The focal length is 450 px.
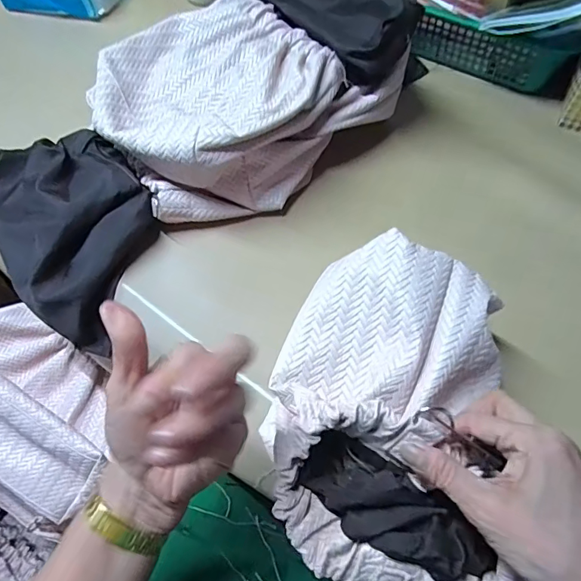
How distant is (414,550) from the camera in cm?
27.4

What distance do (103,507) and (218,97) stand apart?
442mm

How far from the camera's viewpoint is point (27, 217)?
1.524 feet

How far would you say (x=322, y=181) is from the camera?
0.559m

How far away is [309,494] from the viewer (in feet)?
0.993

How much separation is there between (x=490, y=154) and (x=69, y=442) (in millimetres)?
621

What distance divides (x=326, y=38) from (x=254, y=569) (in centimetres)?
56.2

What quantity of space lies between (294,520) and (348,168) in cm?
42.6

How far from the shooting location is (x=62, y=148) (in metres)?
0.503

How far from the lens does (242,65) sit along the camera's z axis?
530mm

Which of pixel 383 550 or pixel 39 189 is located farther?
pixel 39 189

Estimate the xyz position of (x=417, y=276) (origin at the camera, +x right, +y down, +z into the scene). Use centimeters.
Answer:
(9.6, -1.1, 35.7)

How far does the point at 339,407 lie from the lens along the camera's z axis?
290mm

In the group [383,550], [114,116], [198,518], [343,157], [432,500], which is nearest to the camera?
[383,550]

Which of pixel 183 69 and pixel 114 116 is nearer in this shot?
pixel 114 116

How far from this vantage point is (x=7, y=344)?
0.603 metres

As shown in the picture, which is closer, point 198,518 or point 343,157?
point 198,518

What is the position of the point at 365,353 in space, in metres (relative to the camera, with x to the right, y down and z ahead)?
(0.058, 0.049, 0.360)

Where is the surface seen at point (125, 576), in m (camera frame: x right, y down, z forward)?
(-0.100, 0.173, 0.265)

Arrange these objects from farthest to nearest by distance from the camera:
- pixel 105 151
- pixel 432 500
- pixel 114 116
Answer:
pixel 105 151
pixel 114 116
pixel 432 500

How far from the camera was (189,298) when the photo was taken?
494 mm

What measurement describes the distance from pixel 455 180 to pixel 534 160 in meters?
0.104

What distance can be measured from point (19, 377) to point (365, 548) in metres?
0.530
